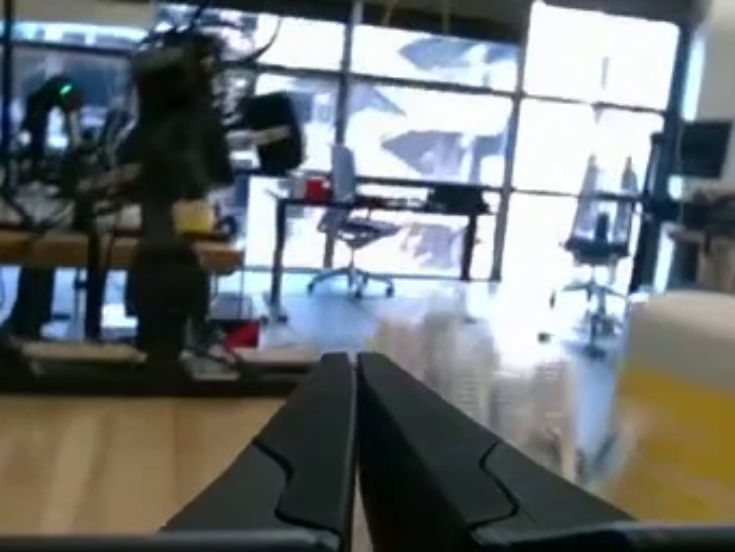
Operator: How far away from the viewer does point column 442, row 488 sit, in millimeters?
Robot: About 67 millimeters from the camera.
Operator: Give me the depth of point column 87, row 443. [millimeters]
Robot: Its depth is about 596 millimeters.
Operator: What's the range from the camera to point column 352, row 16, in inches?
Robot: It's about 181.8 inches away.
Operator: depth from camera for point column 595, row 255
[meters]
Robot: 4.838 meters or so.
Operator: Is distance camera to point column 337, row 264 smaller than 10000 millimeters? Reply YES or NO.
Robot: YES
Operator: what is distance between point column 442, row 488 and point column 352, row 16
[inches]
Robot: Approximately 191.8 inches.
